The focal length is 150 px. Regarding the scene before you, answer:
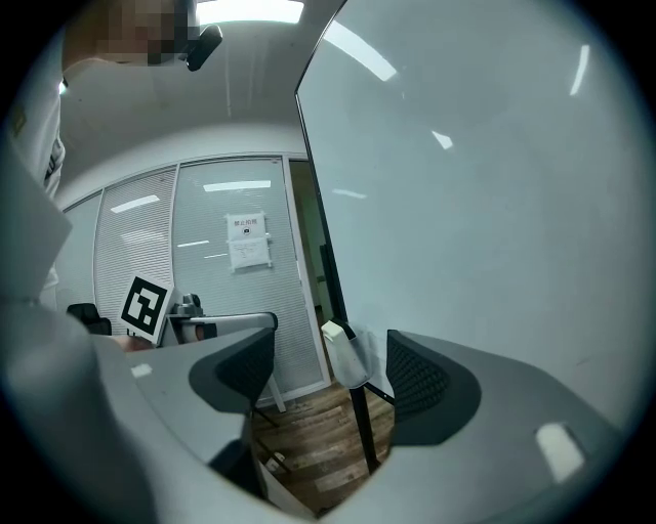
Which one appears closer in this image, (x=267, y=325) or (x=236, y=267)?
(x=267, y=325)

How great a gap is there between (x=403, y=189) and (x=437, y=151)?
0.184 feet

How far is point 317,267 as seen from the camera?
57.71 inches

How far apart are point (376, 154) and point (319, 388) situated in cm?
167.6

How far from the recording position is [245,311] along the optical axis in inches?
43.52

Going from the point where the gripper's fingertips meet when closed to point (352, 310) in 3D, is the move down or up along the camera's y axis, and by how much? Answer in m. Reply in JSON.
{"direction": "down", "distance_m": 0.047}

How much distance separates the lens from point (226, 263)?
1.10 metres

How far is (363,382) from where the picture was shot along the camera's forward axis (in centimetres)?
22.2

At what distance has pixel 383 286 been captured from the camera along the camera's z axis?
0.22 metres

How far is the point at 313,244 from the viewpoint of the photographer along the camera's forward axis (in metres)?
1.47

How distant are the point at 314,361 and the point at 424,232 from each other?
1.46 m

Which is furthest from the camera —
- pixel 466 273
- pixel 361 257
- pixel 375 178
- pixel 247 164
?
pixel 247 164

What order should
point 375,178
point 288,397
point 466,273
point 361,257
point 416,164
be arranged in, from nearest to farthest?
point 466,273
point 416,164
point 375,178
point 361,257
point 288,397

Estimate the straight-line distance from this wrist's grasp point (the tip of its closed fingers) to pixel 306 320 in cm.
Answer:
127.8

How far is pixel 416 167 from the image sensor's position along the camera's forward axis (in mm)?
141

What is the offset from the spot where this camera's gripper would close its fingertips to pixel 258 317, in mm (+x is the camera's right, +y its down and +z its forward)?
(-69, 10, 48)

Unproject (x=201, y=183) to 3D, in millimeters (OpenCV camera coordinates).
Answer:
(-1158, -692, 1089)

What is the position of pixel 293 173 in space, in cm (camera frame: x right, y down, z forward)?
(-36.7, -89.7, 147.0)

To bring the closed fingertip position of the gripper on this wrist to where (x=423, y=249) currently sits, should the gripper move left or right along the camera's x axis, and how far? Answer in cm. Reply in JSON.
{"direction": "right", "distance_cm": 11.1}

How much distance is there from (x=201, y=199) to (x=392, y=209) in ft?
5.13

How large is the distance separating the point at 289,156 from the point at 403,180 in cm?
168.4

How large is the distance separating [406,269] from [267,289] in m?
1.20

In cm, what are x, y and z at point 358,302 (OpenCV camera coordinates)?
(5.3, 7.8, 27.4)

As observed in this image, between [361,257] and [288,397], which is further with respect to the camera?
[288,397]

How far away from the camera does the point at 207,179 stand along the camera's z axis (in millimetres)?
1115

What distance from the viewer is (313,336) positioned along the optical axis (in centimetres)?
126.6
